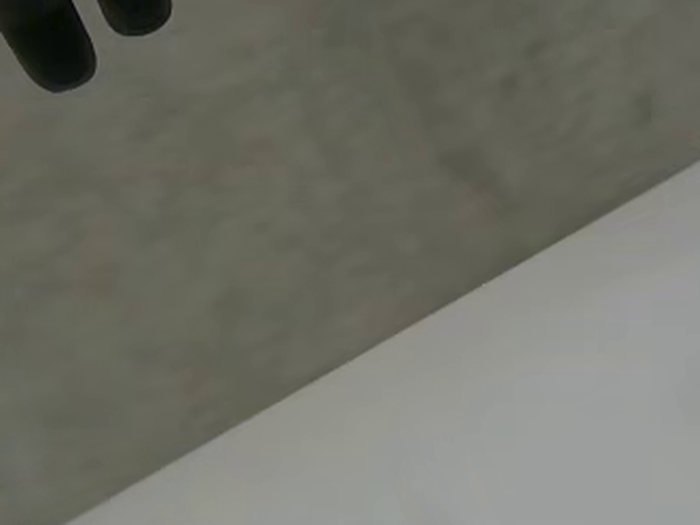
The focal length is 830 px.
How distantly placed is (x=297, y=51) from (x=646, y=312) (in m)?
0.358

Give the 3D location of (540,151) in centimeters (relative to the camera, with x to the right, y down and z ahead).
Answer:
(17.4, -10.1, 75.4)

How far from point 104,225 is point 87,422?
0.171 metres

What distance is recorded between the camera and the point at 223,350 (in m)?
0.730

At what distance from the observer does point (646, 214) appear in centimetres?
71.6

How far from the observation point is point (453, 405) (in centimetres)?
55.1

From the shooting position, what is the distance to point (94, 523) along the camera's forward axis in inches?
27.13

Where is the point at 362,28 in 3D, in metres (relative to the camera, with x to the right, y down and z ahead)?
(0.011, -0.199, 0.709)

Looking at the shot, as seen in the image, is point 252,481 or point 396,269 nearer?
point 252,481

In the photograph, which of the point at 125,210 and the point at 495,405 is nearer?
the point at 495,405

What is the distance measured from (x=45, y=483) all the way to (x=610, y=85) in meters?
0.614

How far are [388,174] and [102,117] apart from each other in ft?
0.797

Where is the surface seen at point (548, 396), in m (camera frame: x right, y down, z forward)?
(0.120, 0.081, 0.496)

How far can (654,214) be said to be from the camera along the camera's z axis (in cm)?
70.3

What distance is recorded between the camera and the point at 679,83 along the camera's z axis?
768 millimetres

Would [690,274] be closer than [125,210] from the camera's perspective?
Yes

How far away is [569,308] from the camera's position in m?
0.603

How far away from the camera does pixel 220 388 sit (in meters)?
0.734

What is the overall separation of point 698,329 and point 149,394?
1.500ft

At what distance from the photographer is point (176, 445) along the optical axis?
73.3 cm

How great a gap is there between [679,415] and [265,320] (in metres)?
0.404
